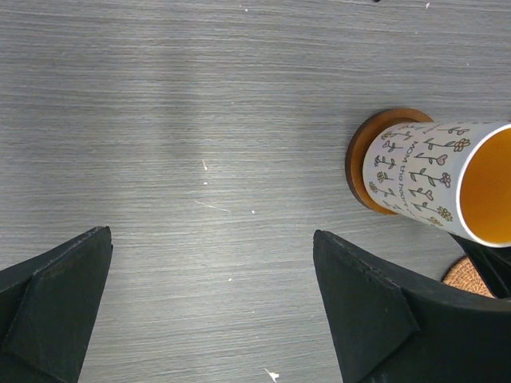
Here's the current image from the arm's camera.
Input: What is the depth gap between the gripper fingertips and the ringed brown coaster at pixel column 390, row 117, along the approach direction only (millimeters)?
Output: 193 mm.
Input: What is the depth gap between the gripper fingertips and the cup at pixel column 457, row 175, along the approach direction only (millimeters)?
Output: 72 mm.
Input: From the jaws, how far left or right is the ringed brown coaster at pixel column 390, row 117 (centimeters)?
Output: Right 17.3 cm.
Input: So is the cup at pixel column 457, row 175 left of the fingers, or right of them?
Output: Right.
